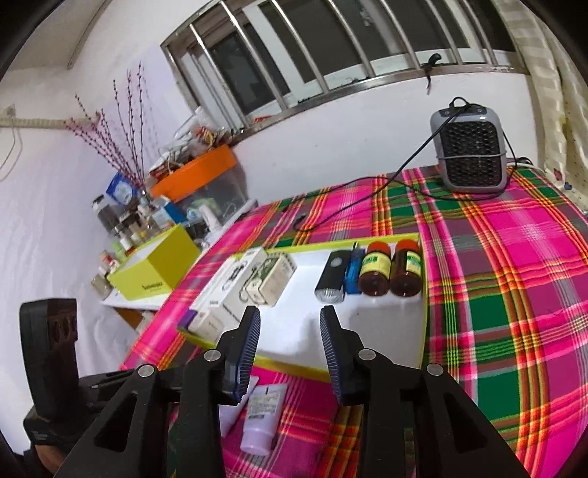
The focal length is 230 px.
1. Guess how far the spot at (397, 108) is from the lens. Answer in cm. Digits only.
47.6
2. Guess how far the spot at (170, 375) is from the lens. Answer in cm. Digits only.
6.8
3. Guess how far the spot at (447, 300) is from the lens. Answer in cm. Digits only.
16.9
